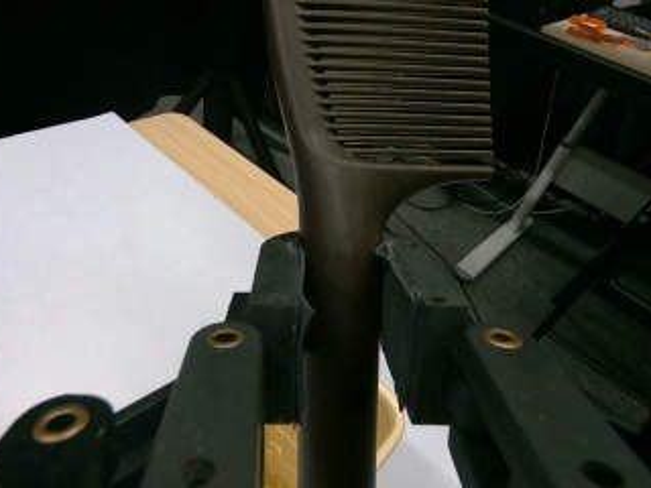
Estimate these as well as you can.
farther from camera (the comb handle at (340, 255) vs pixel (472, 202)) = pixel (472, 202)
estimated 3D distance, pixel (155, 334) to the comb handle at (340, 255) (millimetres) = 283
Distance (pixel (613, 385), pixel (472, 202)) (millimetres) = 779
pixel (613, 385) depth value (millimetres) = 1210
pixel (344, 362) range from camera (millimetres) = 86
camera-to-pixel (342, 210) distance (millimetres) = 82
point-to-point distance pixel (411, 55)–pixel (342, 210) (millimetres) = 33
sensor-to-pixel (47, 354) distance (millimetres) = 296
